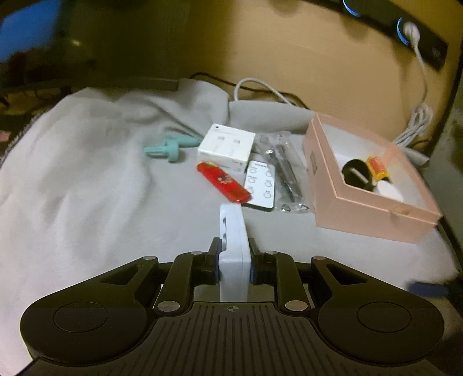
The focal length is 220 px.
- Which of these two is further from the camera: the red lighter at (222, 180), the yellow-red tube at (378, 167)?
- The yellow-red tube, I'd say.
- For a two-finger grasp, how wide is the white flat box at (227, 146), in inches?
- Around 2.6in, I'd say.
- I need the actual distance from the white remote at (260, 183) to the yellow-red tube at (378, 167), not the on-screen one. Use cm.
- My estimate is 23.5cm.
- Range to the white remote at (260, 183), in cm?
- Looks like 27.5cm.
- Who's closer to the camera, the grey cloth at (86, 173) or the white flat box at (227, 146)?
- I'd say the grey cloth.
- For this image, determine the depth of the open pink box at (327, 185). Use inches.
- It's 9.5in away.
